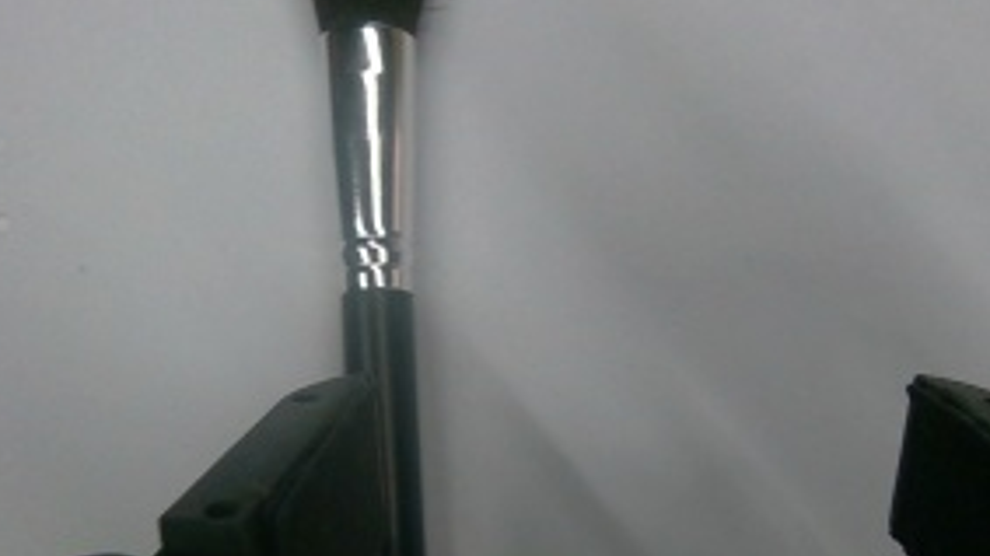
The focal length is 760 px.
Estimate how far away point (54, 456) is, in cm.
13.4
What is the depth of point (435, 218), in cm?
13.6
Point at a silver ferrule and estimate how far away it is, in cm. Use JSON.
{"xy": [369, 50], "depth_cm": 12.9}
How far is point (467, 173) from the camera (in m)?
0.137
